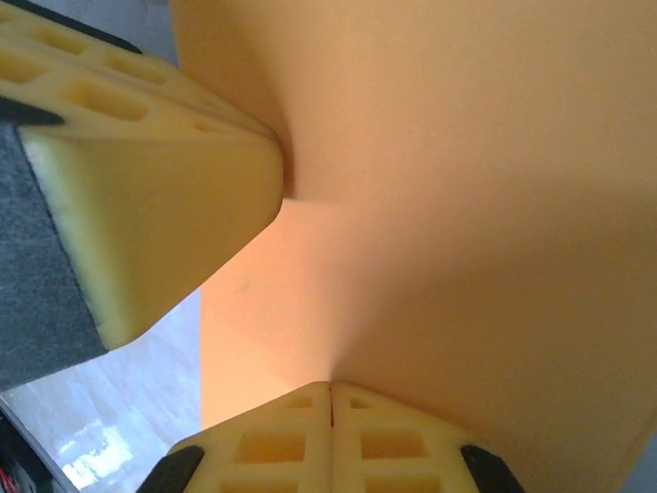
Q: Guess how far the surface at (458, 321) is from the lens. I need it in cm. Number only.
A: 7
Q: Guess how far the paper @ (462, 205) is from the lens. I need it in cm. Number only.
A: 6
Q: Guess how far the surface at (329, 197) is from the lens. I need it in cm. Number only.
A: 8
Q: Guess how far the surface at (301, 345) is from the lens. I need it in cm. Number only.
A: 9
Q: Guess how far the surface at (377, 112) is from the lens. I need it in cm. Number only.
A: 7
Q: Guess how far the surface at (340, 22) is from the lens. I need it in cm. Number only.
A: 6
